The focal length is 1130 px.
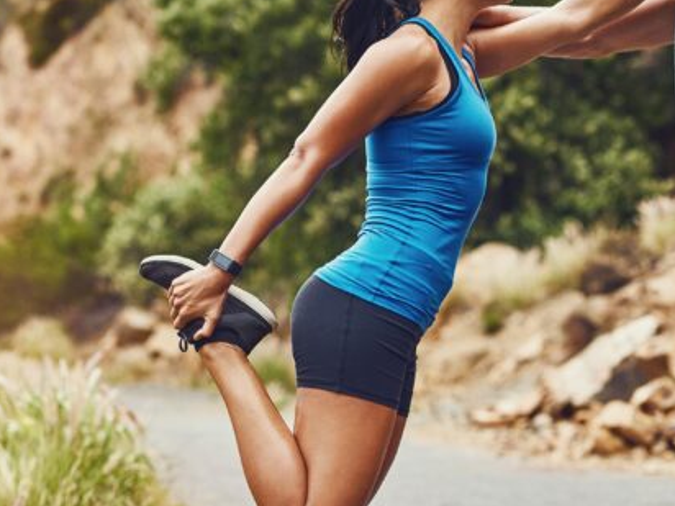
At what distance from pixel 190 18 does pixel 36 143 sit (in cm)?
1267

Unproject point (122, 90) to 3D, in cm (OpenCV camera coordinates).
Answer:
(-496, -375, 2662)

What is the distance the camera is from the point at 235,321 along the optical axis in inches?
101

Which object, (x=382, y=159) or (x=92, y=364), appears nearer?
(x=382, y=159)

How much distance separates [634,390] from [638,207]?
512 centimetres

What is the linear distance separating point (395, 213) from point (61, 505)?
121 inches

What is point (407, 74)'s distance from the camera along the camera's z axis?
2519 mm

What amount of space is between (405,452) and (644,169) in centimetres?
600

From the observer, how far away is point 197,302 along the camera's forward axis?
2.48m

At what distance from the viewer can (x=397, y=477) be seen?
7.88m

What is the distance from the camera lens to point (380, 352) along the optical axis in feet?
8.21

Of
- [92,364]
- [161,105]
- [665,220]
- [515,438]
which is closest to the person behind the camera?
[92,364]

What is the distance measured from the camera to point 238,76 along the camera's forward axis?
16.2 metres

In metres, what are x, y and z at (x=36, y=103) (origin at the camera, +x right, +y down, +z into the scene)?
(-7.38, -3.67, 28.52)

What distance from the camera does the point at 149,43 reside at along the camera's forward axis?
1030 inches

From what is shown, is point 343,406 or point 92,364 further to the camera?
point 92,364

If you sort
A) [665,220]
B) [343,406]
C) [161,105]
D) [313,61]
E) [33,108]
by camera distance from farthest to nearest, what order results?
[33,108] > [161,105] > [313,61] > [665,220] > [343,406]

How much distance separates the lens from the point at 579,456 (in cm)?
863

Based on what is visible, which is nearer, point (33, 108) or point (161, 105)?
point (161, 105)

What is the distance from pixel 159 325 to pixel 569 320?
8.11 m

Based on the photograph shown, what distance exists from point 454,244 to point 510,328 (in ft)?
36.0

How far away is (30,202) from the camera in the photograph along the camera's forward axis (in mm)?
27390

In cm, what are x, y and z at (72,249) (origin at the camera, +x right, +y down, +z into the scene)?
(-495, -6, 2163)
